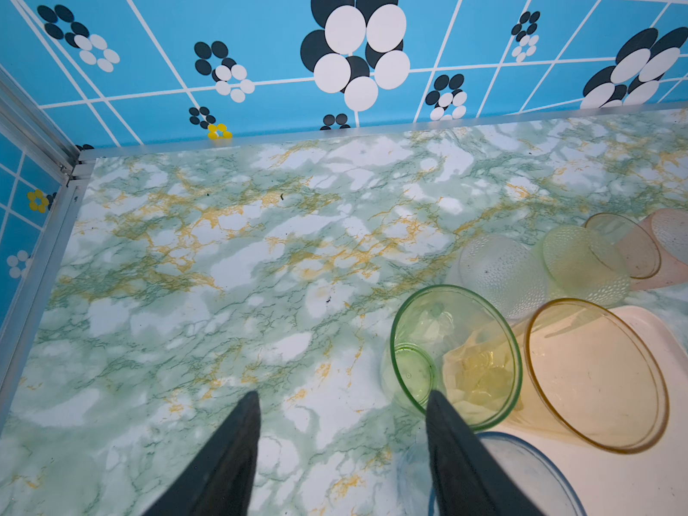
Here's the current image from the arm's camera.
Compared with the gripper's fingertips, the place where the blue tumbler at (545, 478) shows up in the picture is lower.
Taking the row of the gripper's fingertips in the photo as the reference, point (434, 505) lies below it.
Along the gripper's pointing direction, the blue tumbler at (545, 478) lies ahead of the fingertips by 2.5 centimetres.
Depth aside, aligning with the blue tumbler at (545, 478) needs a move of 11.5 centimetres to the right and 9.3 centimetres down.
